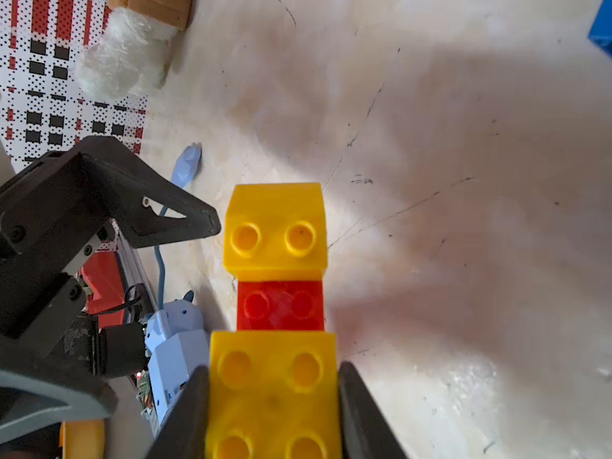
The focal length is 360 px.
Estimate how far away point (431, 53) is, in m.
0.170
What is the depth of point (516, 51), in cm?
14.0
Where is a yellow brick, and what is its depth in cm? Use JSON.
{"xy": [272, 444], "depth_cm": 7.9}
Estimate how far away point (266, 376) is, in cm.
8.4
